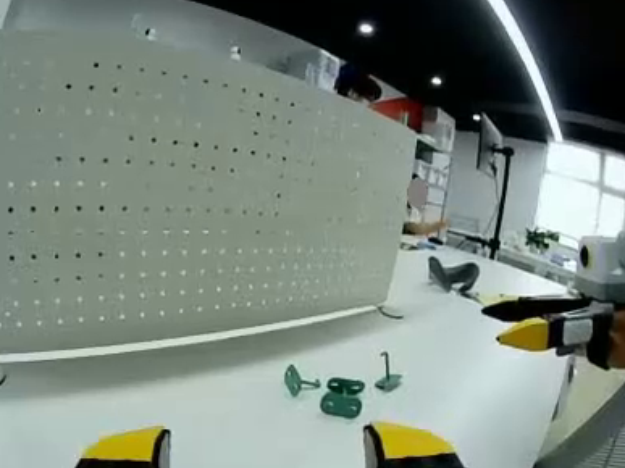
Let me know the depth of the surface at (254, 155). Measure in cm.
42.4cm
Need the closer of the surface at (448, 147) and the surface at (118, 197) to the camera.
the surface at (118, 197)
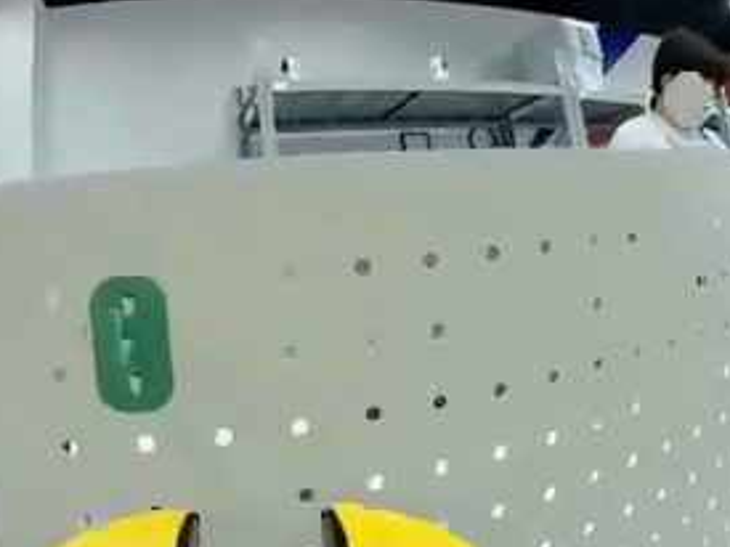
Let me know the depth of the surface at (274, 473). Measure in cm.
18.1cm
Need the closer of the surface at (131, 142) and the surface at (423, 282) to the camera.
the surface at (423, 282)
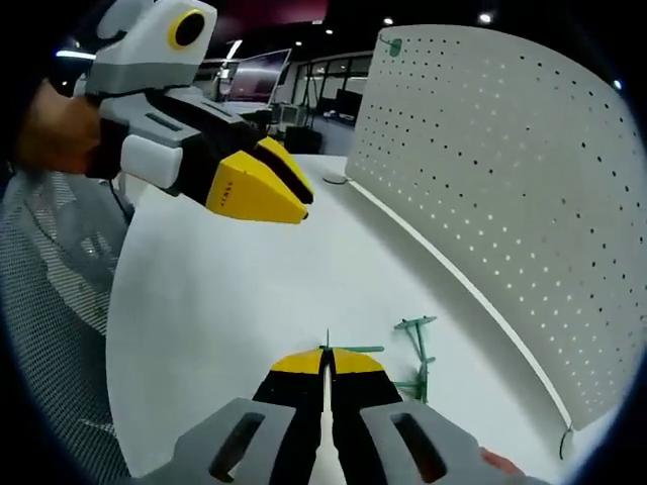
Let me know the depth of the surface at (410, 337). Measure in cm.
17.9cm
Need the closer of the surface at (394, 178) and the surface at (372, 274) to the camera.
the surface at (372, 274)
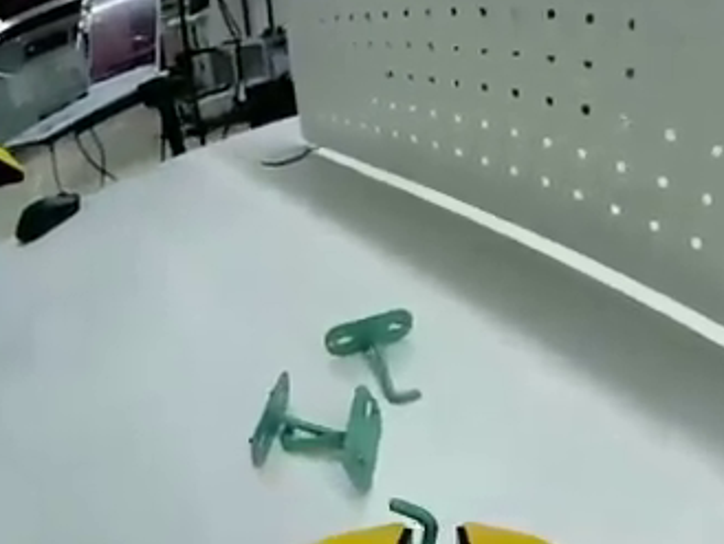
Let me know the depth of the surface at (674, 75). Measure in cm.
16.8cm
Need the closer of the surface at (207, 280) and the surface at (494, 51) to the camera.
the surface at (494, 51)
